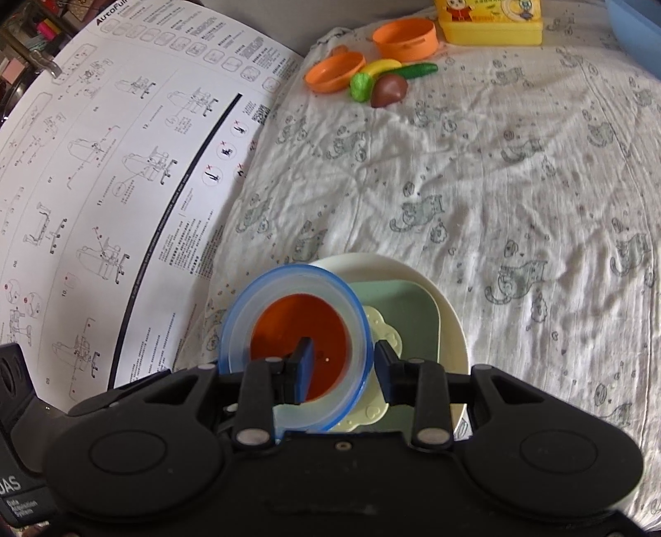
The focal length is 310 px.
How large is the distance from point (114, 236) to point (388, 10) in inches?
22.98

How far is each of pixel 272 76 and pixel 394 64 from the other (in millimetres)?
284

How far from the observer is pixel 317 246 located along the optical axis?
0.921 ft

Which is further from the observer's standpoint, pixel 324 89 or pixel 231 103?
pixel 231 103

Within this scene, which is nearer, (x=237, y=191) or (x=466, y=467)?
(x=466, y=467)

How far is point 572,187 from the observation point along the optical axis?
19.9 centimetres

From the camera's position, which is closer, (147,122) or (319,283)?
(319,283)

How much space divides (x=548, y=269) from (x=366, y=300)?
141mm

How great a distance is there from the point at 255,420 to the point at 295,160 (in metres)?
0.336

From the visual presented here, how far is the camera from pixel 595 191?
18.8 cm

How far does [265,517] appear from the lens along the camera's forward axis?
1.40 inches

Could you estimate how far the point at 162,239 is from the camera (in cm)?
35.9

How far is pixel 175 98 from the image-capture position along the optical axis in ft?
1.265

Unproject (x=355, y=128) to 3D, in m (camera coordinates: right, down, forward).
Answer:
(0.015, -0.166, 0.327)

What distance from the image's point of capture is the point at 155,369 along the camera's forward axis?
1.119 feet

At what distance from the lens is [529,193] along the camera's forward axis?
21.4 centimetres

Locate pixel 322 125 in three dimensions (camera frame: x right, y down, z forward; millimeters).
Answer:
(-25, -184, 354)

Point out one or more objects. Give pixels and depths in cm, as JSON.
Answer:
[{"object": "white round plate", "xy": [450, 326], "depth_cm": 18.7}, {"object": "cream flower-shaped plate", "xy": [382, 330], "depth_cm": 21.5}, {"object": "pale green square plate", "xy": [405, 314], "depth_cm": 21.2}]
